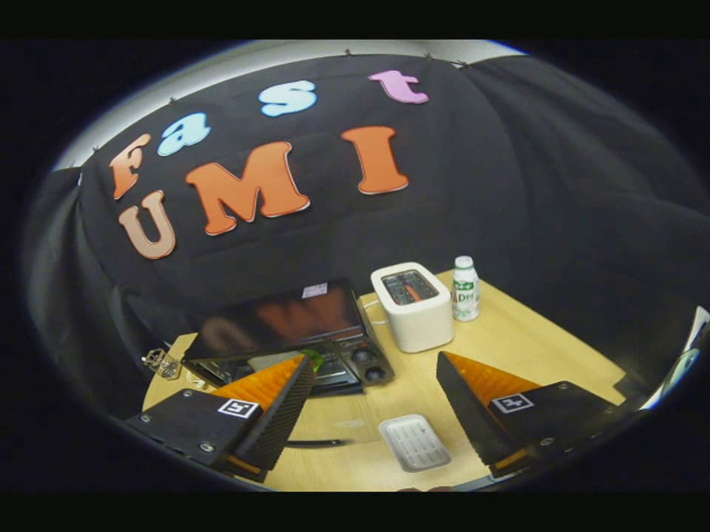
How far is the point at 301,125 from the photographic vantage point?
605 mm

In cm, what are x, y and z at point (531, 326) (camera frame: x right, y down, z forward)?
(40.6, 15.7, 43.5)

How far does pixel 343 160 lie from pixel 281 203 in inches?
9.43

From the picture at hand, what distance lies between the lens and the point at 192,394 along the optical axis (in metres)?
0.072

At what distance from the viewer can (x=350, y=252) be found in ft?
2.583

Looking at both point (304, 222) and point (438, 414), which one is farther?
point (304, 222)

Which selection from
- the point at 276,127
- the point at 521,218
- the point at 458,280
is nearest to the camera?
the point at 458,280

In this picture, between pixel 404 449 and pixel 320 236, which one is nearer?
pixel 404 449

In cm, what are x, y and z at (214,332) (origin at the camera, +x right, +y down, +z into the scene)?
(-29.4, 15.1, 42.1)

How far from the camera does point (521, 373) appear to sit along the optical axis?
32.7 cm

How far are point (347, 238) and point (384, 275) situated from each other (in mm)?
276

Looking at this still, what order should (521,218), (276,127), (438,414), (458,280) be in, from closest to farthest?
(438,414), (458,280), (276,127), (521,218)

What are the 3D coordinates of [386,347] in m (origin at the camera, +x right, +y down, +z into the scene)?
(0.071, 0.217, 0.528)

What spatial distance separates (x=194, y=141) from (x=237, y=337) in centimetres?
72.8

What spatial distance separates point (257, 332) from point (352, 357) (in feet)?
0.585

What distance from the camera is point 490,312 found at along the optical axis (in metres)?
0.537

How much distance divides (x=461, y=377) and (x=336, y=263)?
0.711 metres

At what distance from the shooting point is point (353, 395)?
1.333 feet

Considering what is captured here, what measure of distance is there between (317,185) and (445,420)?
73.8cm

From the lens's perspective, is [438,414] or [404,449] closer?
[404,449]

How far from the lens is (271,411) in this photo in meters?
0.077

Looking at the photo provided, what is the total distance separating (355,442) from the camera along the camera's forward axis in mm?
292

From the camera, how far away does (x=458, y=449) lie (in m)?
0.228
